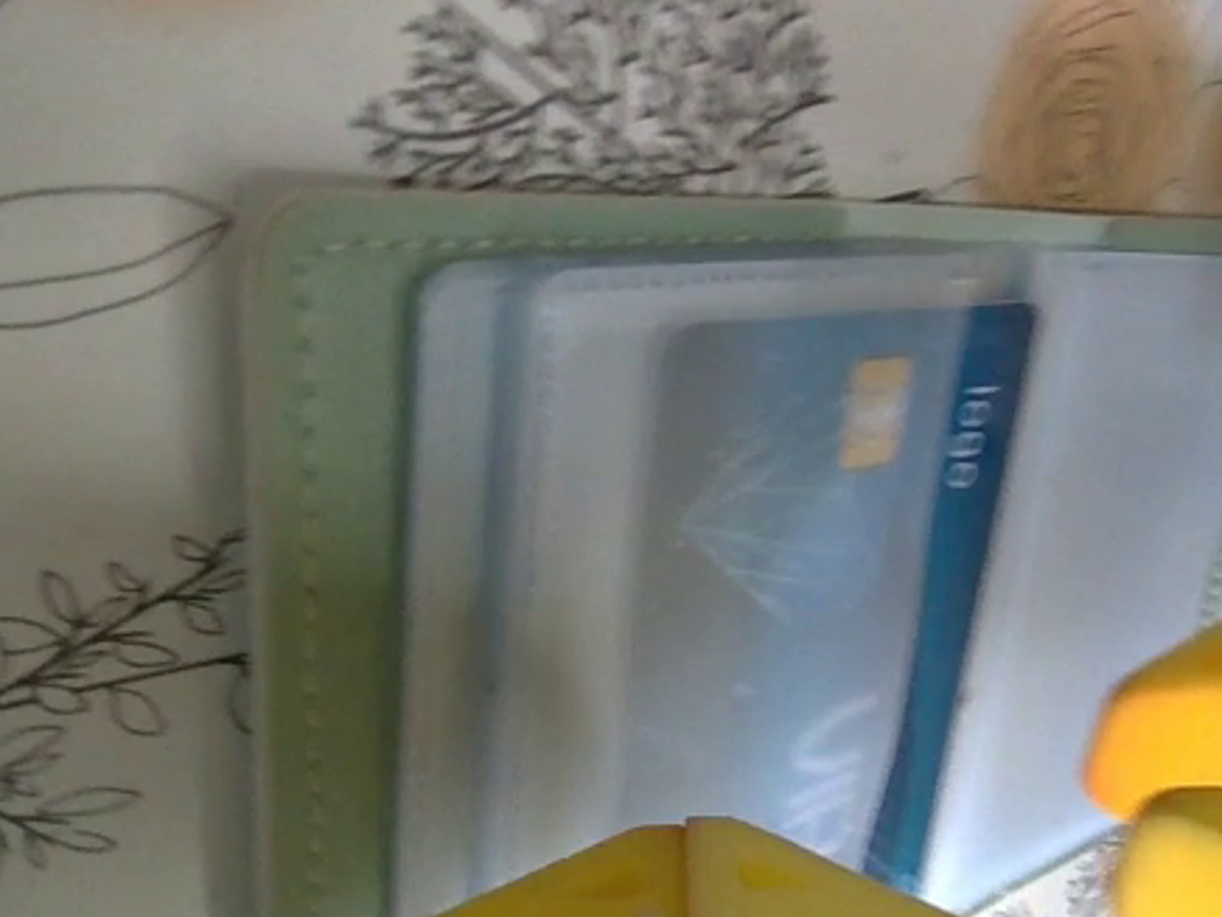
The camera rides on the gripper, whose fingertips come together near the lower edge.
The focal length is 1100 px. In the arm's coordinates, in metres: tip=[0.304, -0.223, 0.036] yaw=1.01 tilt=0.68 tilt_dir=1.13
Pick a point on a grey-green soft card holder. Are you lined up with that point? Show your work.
Grey-green soft card holder: pixel (351, 253)
Where the gripper would land if it went straight down: (595, 798)
Error right in the image ≈ -0.015 m
Error up in the image ≈ 0.053 m
Image right, in the arm's axes = (cos(yaw), sin(yaw)) = (cos(1.01), sin(1.01)) = (0.532, 0.847)
Image up, in the arm's axes = (-sin(yaw), cos(yaw)) = (-0.847, 0.532)
Move = error right × image right + error up × image up = -0.015 × (0.532, 0.847) + 0.053 × (-0.847, 0.532) = (-0.053, 0.015) m
Goal = tip + move = (0.304, -0.223) + (-0.053, 0.015) = (0.251, -0.208) m
Distance to move = √((-0.053)² + 0.015²) = 0.055 m
Lined up (within 0.02 m)? 0.055 ≥ 0.02, so no
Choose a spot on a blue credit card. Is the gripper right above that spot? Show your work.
Blue credit card: pixel (999, 343)
Where the gripper would land if it went straight down: (595, 798)
Error right in the image ≈ 0.056 m
Error up in the image ≈ 0.035 m
Image right, in the arm's axes = (cos(yaw), sin(yaw)) = (cos(1.01), sin(1.01)) = (0.532, 0.847)
Image up, in the arm's axes = (-sin(yaw), cos(yaw)) = (-0.847, 0.532)
Move = error right × image right + error up × image up = 0.056 × (0.532, 0.847) + 0.035 × (-0.847, 0.532) = (0.000, 0.066) m
Goal = tip + move = (0.304, -0.223) + (0.000, 0.066) = (0.304, -0.157) m
Distance to move = √(0.000² + 0.066²) = 0.066 m
Lined up (within 0.02 m)? 0.066 ≥ 0.02, so no
